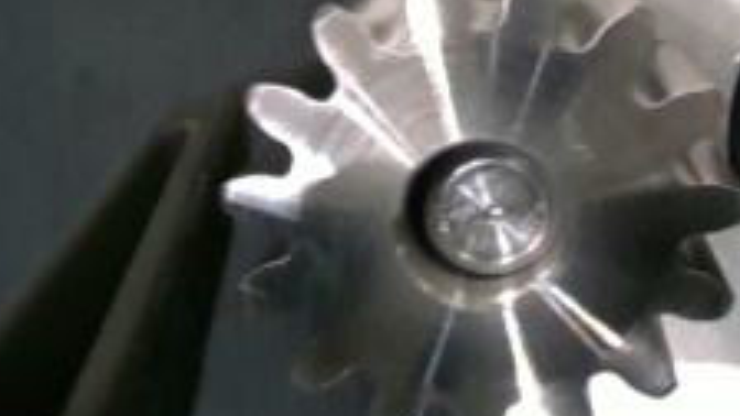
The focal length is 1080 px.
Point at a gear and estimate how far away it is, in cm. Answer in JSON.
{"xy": [500, 196], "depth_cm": 10.0}
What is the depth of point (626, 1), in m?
0.100
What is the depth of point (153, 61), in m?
0.138
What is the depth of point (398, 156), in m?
0.099
